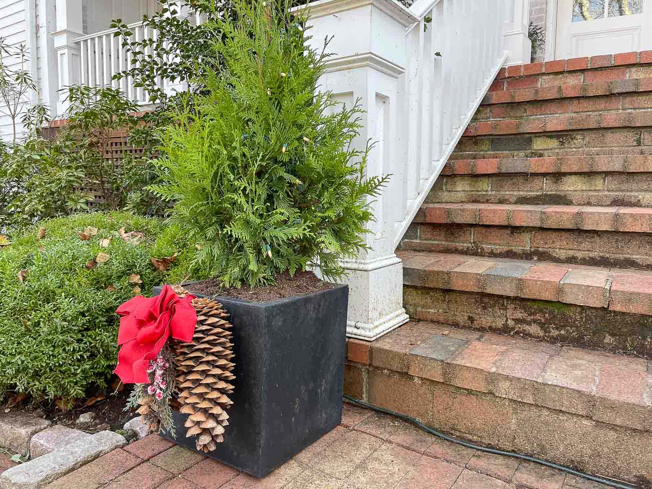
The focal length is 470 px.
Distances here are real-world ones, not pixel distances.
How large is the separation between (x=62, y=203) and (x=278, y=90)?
2.68m

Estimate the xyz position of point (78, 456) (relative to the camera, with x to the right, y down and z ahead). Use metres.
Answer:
(-0.79, 0.67, 1.50)

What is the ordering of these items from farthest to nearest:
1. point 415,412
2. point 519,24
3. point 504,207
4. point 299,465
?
point 519,24, point 504,207, point 415,412, point 299,465

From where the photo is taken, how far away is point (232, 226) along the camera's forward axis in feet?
4.62

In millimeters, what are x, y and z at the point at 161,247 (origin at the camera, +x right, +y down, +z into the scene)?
(-741, 14, 2125)

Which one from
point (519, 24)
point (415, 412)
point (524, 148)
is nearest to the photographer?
point (415, 412)

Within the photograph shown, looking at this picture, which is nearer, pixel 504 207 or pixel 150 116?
pixel 504 207

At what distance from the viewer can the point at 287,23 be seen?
163cm

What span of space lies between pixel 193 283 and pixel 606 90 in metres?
2.82

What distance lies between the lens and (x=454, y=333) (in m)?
1.96

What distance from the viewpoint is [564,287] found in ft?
5.90

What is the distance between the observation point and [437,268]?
209 centimetres

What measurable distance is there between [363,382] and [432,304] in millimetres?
492

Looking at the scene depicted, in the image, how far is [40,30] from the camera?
23.2 feet

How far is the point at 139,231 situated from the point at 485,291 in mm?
1822

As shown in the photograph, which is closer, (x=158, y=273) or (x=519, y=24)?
(x=158, y=273)

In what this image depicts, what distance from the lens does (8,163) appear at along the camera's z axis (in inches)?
153

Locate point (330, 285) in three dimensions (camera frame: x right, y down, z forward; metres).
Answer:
(0.01, 0.14, 1.64)

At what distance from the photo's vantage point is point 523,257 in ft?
7.57

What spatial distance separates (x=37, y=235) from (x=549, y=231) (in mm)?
2624

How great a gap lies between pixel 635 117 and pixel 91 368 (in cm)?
301

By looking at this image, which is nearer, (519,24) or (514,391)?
(514,391)

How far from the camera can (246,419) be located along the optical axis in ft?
4.50
